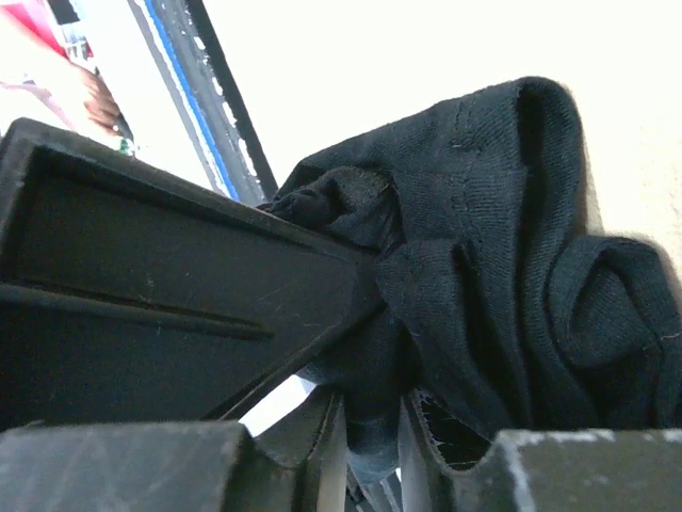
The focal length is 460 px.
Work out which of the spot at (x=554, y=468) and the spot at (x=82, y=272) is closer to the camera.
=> spot at (x=554, y=468)
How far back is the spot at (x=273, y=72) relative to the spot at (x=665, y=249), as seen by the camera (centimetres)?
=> 10.5
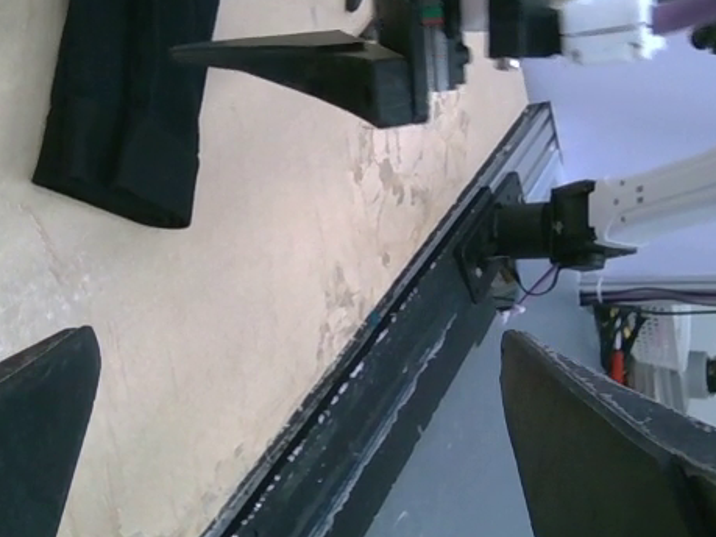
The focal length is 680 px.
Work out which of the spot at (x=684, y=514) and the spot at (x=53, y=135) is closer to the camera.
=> spot at (x=684, y=514)
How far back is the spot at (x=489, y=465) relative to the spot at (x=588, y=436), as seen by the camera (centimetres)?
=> 64.5
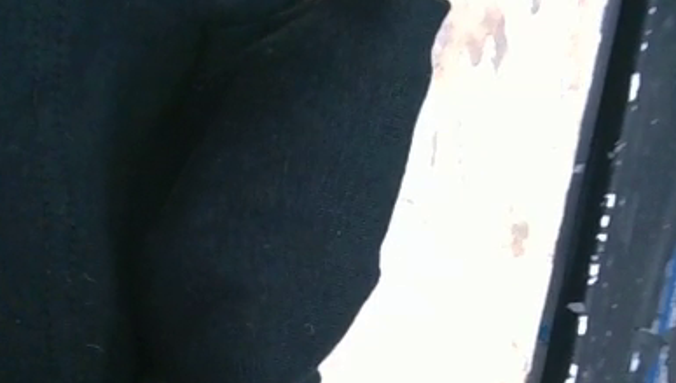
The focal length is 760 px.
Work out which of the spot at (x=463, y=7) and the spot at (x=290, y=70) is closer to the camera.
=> spot at (x=290, y=70)
